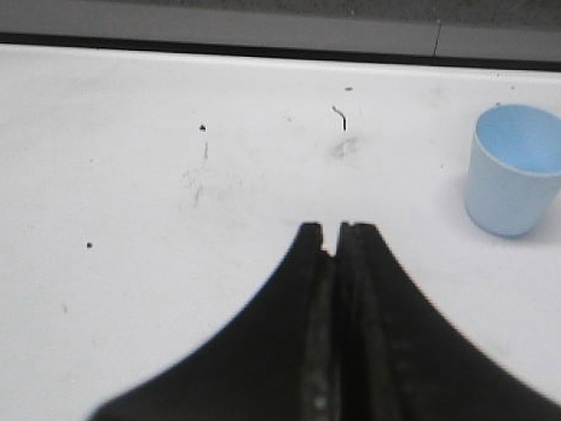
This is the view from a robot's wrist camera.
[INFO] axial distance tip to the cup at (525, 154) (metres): 0.333
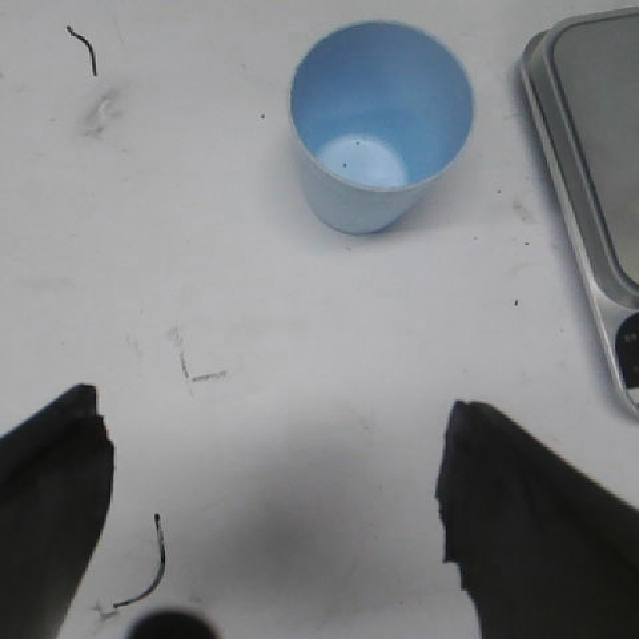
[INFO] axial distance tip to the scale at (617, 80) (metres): 0.232
